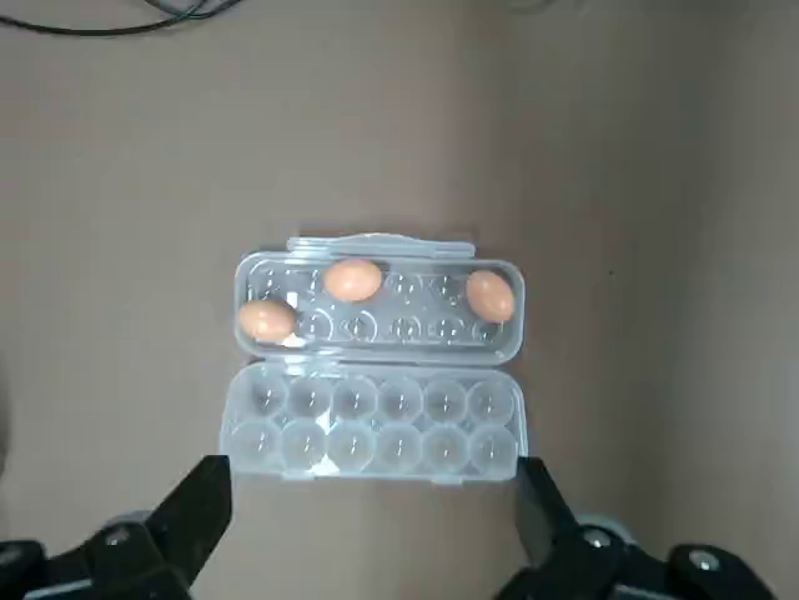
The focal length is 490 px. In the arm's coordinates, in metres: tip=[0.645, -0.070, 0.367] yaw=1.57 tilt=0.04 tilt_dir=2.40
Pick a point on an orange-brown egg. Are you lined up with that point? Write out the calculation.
Orange-brown egg: pixel (265, 319)
Spot straight below the gripper: (389, 322)
Offset right in the picture ≈ -0.124 m
Offset up in the picture ≈ 0.007 m
Picture right, in the arm's axes = (cos(yaw), sin(yaw)) = (cos(1.57), sin(1.57)) = (0.001, 1.000)
Picture up, in the arm's axes = (-sin(yaw), cos(yaw)) = (-1.000, 0.001)
Move = offset right * picture right + offset up * picture up = -0.124 * (0.001, 1.000) + 0.007 * (-1.000, 0.001) = (-0.007, -0.124) m
Target = tip + move = (0.645, -0.070) + (-0.007, -0.124) = (0.638, -0.194) m
Distance to move = sqrt((-0.007)^2 + (-0.124)^2) = 0.124 m
Lined up (within 0.02 m)? 0.124 >= 0.02, so no
